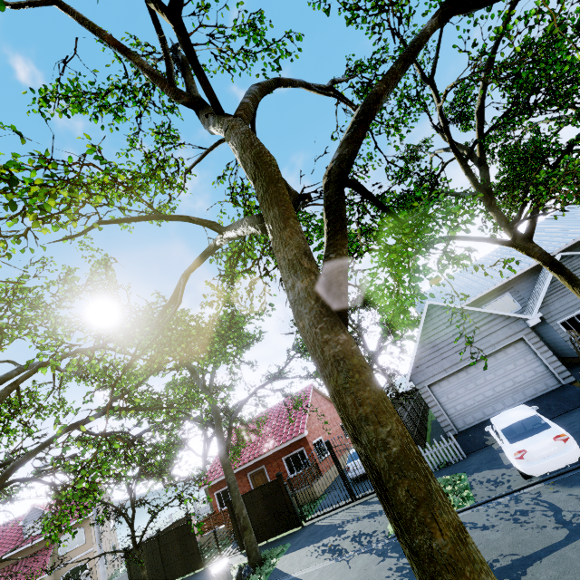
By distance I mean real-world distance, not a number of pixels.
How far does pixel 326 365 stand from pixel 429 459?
1539 cm

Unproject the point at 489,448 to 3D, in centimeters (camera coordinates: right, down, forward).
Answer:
(835, 661, 1212)

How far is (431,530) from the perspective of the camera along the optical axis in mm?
2021

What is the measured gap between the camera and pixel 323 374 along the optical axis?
2.60 metres

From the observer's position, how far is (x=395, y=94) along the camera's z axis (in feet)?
38.2

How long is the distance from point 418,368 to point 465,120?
12.1 meters

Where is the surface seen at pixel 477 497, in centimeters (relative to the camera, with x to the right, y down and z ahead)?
(590, 653, 915)

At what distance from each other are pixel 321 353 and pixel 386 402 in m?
0.66

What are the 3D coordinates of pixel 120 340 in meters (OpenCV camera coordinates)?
(-3.95, 1.18, 6.79)

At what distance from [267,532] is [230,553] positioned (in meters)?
2.90

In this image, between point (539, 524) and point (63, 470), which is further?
point (63, 470)

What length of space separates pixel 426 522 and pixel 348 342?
1367 millimetres

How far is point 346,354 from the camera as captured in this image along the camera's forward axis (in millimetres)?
2533

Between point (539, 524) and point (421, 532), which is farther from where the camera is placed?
point (539, 524)

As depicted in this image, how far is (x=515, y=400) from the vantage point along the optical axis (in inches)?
536

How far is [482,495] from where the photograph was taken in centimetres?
909

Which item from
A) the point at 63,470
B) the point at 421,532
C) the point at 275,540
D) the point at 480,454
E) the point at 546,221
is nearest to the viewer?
the point at 421,532

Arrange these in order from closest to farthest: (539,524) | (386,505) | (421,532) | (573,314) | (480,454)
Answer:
(421,532), (386,505), (539,524), (480,454), (573,314)

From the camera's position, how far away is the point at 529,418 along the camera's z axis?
9680mm

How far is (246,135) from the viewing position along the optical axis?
12.7 ft

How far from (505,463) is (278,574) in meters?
9.40

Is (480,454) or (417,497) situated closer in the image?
(417,497)

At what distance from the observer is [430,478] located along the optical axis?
7.24ft
